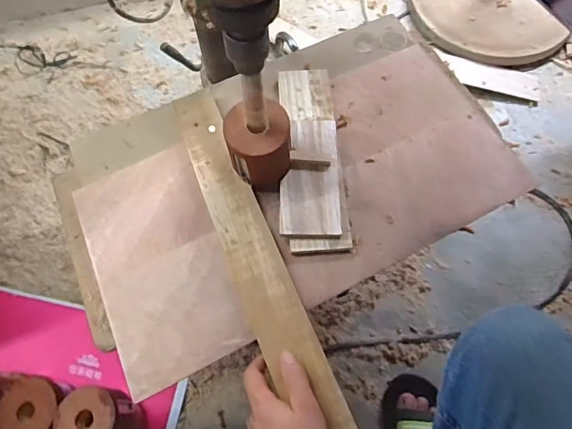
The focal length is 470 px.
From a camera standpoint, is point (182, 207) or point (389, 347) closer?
point (182, 207)

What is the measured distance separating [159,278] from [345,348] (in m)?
0.414

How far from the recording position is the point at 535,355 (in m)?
0.449

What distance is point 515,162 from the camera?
614 millimetres

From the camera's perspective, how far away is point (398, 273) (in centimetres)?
91.0

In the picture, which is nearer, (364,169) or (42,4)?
(364,169)

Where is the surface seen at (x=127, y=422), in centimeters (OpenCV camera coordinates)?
(-25.5, 32.3, 80.9)

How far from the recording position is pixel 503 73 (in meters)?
1.060

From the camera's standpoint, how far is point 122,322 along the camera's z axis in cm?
56.1

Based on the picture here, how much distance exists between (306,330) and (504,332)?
0.200m

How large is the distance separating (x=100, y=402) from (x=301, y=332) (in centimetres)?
30.8

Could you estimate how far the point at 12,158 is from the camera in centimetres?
99.4

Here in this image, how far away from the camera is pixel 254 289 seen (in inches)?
22.06

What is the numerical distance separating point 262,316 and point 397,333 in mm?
402

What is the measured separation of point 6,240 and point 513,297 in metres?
0.953

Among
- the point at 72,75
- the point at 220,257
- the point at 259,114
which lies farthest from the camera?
the point at 72,75

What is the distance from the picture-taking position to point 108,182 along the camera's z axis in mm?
618

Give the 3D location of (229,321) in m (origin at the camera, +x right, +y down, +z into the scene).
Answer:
(-0.064, 0.116, 0.555)

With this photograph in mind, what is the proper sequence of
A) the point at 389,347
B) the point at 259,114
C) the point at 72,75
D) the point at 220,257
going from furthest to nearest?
the point at 72,75 → the point at 389,347 → the point at 220,257 → the point at 259,114

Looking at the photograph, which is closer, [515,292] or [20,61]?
[515,292]

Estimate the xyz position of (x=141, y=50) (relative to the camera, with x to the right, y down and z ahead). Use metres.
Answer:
(-0.366, -0.415, 1.124)

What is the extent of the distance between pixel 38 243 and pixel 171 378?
512mm

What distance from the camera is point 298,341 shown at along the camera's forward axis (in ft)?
1.766
